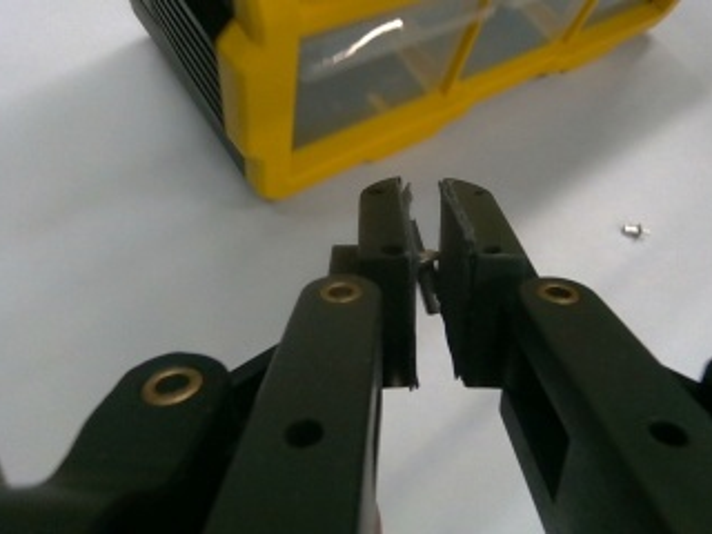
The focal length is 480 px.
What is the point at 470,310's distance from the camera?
88 mm

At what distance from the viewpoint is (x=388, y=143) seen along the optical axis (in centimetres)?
28.8

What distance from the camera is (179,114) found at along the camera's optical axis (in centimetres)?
29.4

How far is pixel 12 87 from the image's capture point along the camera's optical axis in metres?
0.285

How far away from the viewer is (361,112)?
10.64 inches

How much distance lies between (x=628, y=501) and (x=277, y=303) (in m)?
0.218

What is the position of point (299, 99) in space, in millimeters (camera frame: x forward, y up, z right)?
(220, 76, -25)

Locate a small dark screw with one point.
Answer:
(428,279)

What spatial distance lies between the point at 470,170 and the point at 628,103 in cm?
16.6

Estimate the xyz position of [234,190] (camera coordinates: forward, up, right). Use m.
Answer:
(0.278, 0.043, -0.068)

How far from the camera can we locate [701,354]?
0.923ft

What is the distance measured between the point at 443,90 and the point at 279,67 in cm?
14.8

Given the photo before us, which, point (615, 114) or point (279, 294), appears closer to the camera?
point (279, 294)

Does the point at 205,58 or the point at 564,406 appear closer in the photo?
the point at 564,406

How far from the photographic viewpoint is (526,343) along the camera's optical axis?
0.245 feet

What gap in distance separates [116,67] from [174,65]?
51mm

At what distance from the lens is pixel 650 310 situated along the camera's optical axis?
0.948 ft

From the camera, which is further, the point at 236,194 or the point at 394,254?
the point at 236,194
